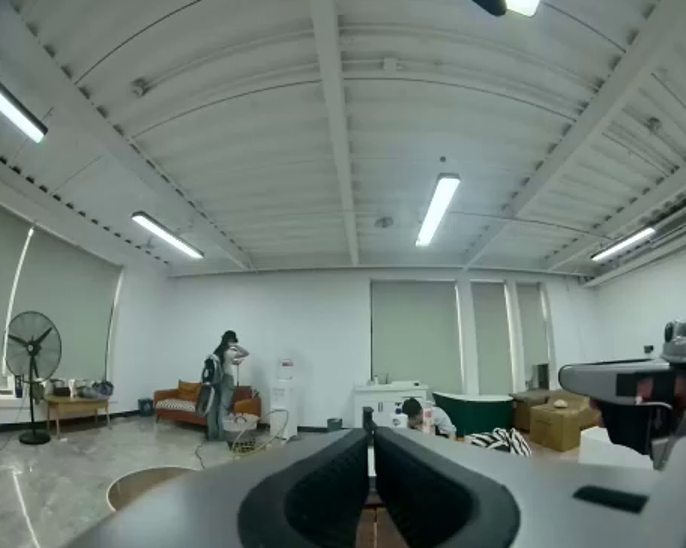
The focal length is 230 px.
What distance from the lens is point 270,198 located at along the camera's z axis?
8.071ft

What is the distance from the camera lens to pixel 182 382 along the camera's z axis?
3.190 m

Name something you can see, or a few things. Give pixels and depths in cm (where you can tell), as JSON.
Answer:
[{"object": "fan", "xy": [33, 352]}, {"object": "standing person", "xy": [225, 376], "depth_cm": 265.6}]

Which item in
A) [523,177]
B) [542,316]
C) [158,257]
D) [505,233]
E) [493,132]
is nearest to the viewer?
[493,132]

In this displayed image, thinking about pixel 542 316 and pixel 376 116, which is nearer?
pixel 376 116

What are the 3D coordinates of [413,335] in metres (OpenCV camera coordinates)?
(1.132, 0.976, 3.407)

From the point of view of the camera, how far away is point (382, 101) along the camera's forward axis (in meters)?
1.413

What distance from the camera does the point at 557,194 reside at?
188.7 centimetres

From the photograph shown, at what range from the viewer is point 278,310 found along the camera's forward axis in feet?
11.993

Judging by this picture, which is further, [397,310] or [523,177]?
[397,310]

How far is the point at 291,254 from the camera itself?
3.800m

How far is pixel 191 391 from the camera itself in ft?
9.982

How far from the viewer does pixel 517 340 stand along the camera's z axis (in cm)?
310.5

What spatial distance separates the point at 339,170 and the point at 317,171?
34.7 cm

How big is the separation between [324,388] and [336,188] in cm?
274.4

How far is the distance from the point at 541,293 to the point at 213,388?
18.616ft

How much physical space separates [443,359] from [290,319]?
2.582 m

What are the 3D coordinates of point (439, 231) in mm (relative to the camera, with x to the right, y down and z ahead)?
(1305, -607, 2959)
